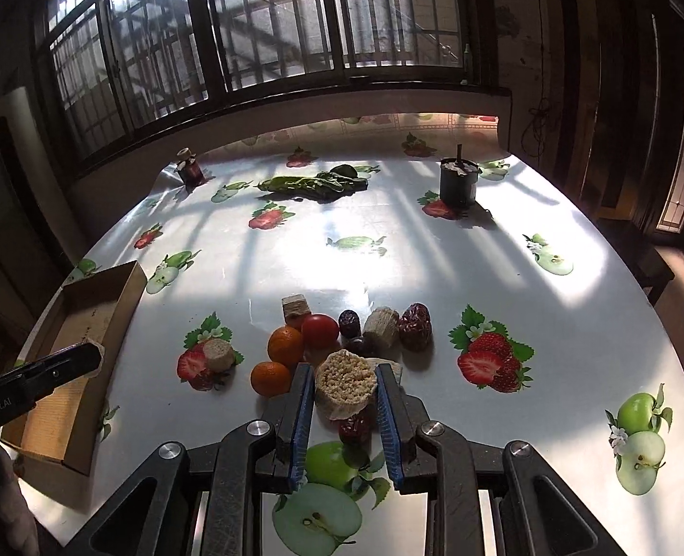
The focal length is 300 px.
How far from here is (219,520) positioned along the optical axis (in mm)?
41

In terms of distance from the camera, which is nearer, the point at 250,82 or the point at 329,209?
the point at 329,209

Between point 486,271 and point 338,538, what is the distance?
289 mm

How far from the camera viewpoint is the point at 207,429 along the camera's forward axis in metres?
0.201

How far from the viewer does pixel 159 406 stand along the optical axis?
0.219 metres

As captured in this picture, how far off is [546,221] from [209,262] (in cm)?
47.3

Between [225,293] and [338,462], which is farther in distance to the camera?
[225,293]

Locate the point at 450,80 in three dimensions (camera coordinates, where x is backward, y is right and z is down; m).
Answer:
(-1.063, 0.490, -0.909)

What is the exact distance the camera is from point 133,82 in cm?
108.5

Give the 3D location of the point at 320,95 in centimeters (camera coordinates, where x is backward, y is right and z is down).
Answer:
(-109.8, -9.1, -78.7)

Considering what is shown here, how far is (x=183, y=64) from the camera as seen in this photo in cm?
106.7

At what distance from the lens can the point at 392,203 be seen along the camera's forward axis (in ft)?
1.420

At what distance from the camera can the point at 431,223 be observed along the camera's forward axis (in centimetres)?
37.9

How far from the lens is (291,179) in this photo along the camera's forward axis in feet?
1.624

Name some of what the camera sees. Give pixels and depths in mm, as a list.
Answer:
- dark cup (458, 185): 387 mm
- similar pale chunk (345, 387): 110 mm
- red tomato (320, 330): 242 mm
- small jar (190, 169): 637 mm
- round table (441, 261): 319 mm

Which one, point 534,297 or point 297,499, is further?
point 534,297

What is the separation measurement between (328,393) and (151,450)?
0.206 metres

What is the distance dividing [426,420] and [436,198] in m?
0.408
